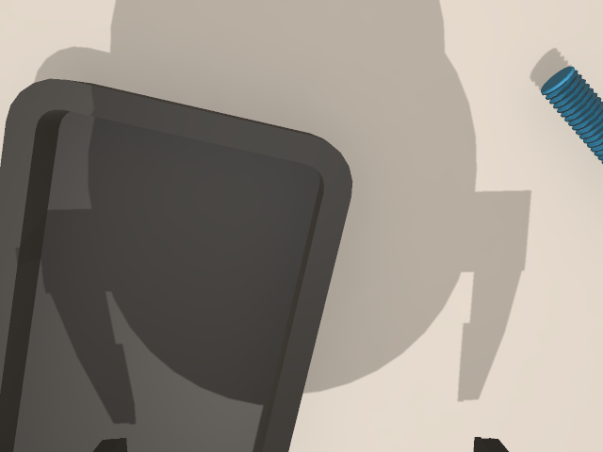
The actual distance between pixel <433, 106> and the tray located at <158, 272> is close to 7.1 cm.
The actual distance between pixel <69, 24> and pixel <470, 38> is close to 8.5 cm.
The actual distance between pixel <382, 207> and pixel <416, 15> is close to 4.2 cm.
